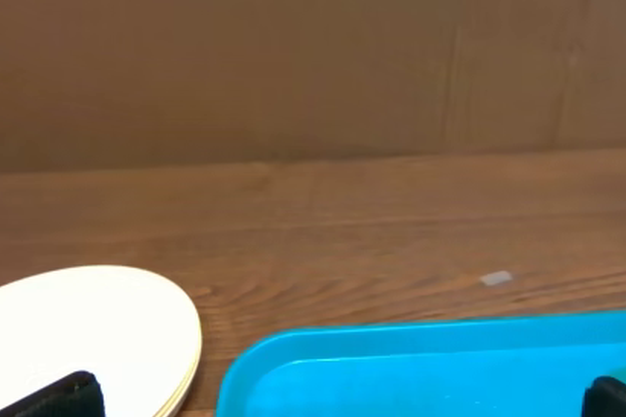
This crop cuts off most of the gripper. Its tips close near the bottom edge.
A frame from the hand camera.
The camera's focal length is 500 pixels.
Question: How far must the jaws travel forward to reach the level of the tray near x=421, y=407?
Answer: 5.6 inches forward.

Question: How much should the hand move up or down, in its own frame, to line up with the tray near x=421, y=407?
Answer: 6.0 inches down.

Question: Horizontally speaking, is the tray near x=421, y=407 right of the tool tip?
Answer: Yes.

